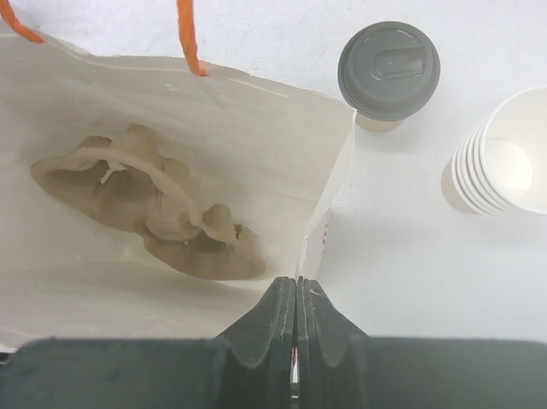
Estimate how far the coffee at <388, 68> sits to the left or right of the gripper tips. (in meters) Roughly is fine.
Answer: right by 0.08
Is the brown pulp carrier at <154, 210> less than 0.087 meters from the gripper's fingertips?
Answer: No
